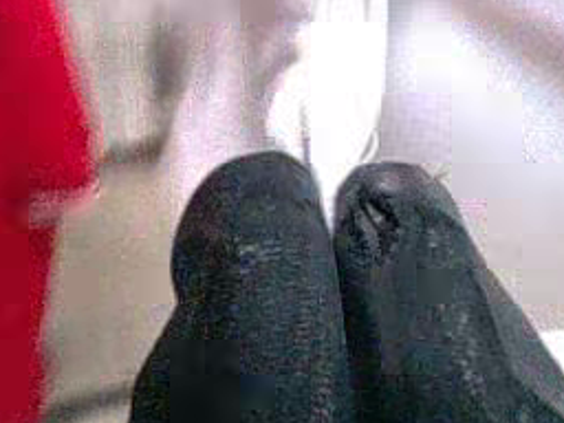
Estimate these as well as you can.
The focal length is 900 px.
Does point (181,256) fall at a range of less than 2 inches from the camera?
(a) No (b) Yes
Answer: a
Estimate depth: point (417,217).
(a) 3.0 inches (b) 4.4 inches (c) 2.1 inches
Answer: a
Tell me the distance from the viewpoint to point (386,415).
(a) 1.7 inches (b) 1.1 inches (c) 2.5 inches (d) 3.8 inches
Answer: c
